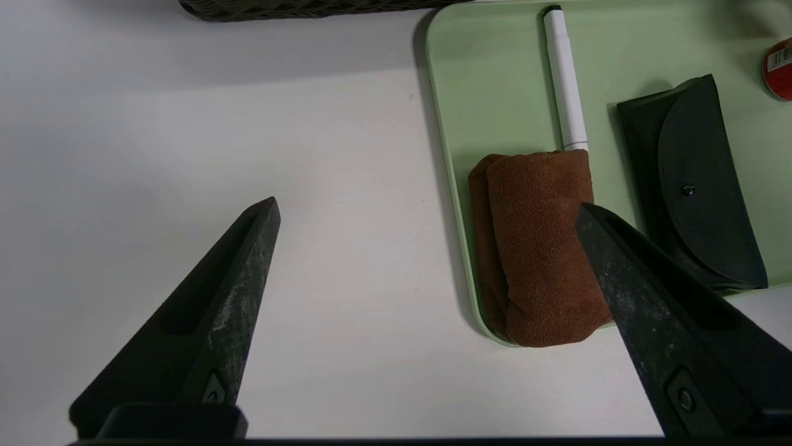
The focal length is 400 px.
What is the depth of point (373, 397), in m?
0.28
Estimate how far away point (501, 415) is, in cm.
29.5
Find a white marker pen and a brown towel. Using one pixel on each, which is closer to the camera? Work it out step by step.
White marker pen: pixel (559, 47), depth ~ 32.0 cm
Brown towel: pixel (546, 307), depth ~ 25.1 cm
Compare the depths: 25.1 < 32.0
Closer: brown towel
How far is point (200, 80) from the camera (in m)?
0.28
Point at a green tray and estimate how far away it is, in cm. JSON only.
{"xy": [650, 44], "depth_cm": 35.2}
